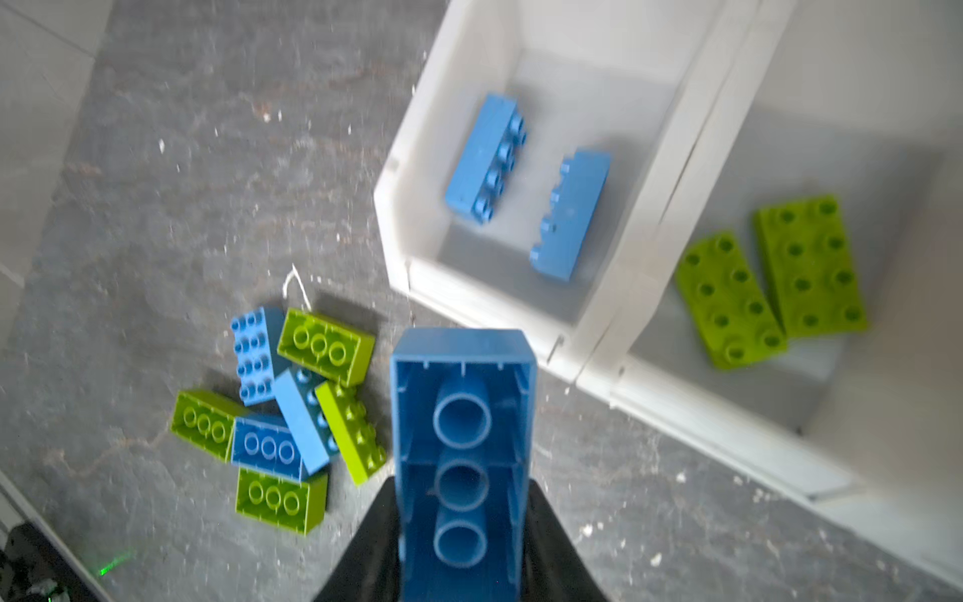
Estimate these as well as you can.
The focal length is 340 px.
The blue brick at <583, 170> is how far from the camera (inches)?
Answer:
6.9 inches.
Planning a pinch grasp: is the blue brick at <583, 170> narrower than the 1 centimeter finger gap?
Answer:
No.
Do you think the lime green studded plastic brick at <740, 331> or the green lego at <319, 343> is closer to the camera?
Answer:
The lime green studded plastic brick.
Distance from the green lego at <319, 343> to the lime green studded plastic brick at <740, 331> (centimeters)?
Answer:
25.2 centimeters.
